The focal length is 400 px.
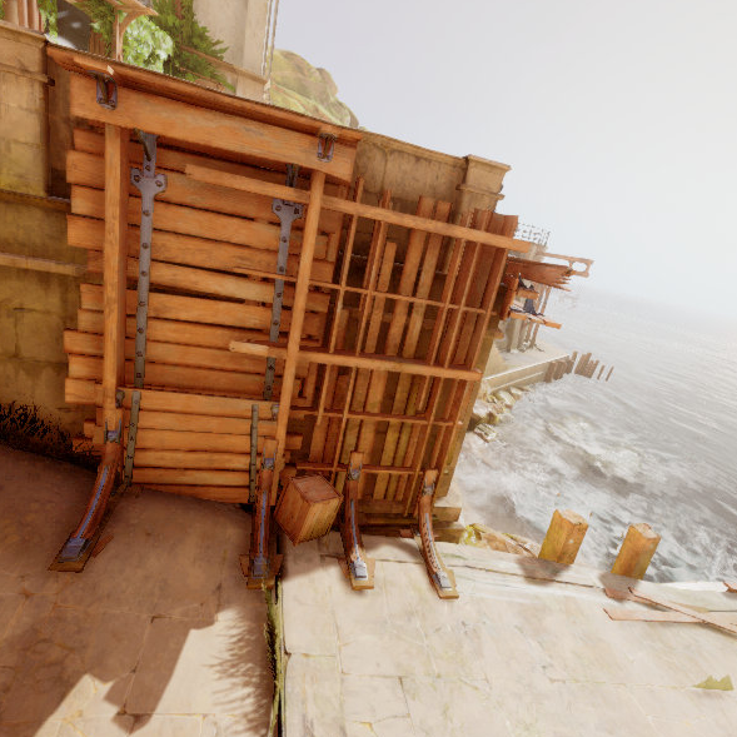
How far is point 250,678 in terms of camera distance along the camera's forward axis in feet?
11.9

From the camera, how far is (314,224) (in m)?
4.50

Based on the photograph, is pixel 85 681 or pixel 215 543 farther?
pixel 215 543

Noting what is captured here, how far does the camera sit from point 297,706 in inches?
138

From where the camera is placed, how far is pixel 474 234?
16.6 feet

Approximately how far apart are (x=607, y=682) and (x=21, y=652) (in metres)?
6.34

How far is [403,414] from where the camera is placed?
620cm

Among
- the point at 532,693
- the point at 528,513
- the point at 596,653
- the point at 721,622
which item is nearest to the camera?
the point at 532,693

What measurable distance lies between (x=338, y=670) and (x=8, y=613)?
116 inches

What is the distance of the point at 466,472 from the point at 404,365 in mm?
9145

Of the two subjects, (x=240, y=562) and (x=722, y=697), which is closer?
(x=240, y=562)

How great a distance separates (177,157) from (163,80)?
31.9 inches

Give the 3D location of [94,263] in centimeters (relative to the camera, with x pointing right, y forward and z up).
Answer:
(-306, 443, 118)

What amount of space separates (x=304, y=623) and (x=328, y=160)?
4.88 m

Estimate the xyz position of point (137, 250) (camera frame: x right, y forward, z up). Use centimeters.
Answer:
(-262, 448, 133)

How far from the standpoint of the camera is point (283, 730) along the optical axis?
3310 millimetres

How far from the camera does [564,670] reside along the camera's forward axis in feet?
16.6

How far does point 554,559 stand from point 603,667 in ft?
6.41

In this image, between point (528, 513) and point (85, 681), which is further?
point (528, 513)

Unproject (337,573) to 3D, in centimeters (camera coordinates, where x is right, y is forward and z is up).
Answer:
(-40, 512, -260)

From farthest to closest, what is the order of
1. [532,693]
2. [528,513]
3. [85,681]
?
[528,513] > [532,693] > [85,681]

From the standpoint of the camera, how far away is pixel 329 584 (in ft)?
16.1

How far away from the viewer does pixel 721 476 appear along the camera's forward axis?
20.2 m
